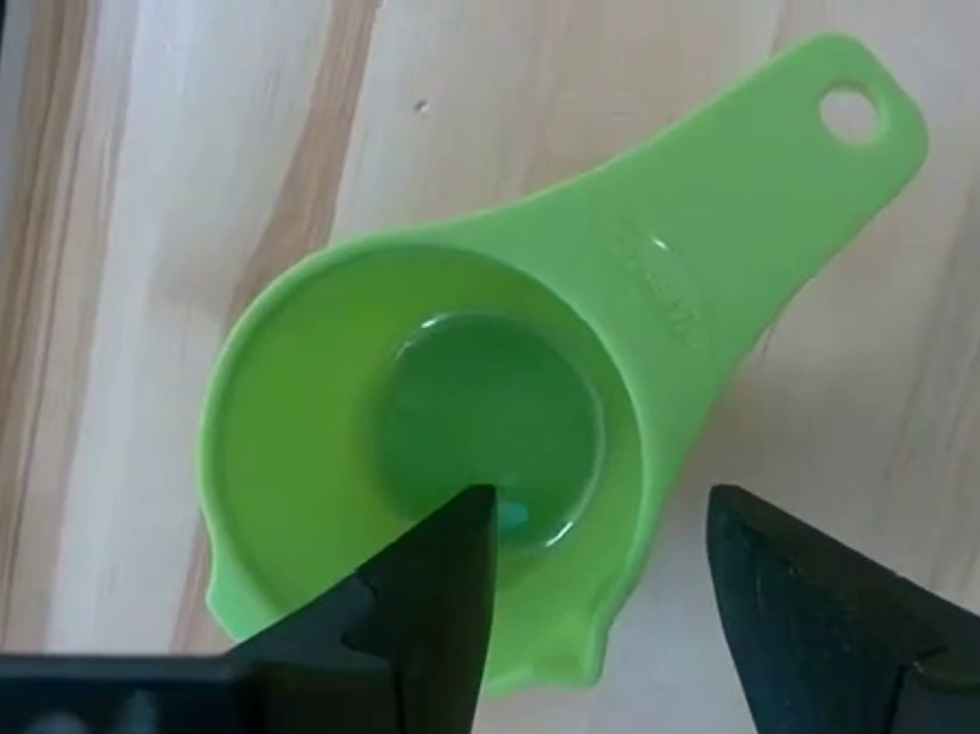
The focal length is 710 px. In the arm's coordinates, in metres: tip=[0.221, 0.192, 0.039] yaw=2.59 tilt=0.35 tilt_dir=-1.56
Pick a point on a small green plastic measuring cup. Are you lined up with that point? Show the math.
Small green plastic measuring cup: at (503, 348)
Spot straight below the gripper: (633, 477)
Error right in the picture ≈ -0.029 m
Error up in the picture ≈ 0.027 m
Picture right, in the arm's axes = (cos(yaw), sin(yaw)) = (cos(2.59), sin(2.59)) = (-0.852, 0.524)
Picture up, in the arm's axes = (-sin(yaw), cos(yaw)) = (-0.524, -0.852)
Move = error right · picture right + error up · picture up = -0.029 · (-0.852, 0.524) + 0.027 · (-0.524, -0.852) = (0.011, -0.038) m
Target = tip + move = (0.221, 0.192) + (0.011, -0.038) = (0.232, 0.154) m
Length of the move = √(0.011² + (-0.038)²) = 0.040 m
Lined up (within 0.02 m)? 0.040 ≥ 0.02, so no
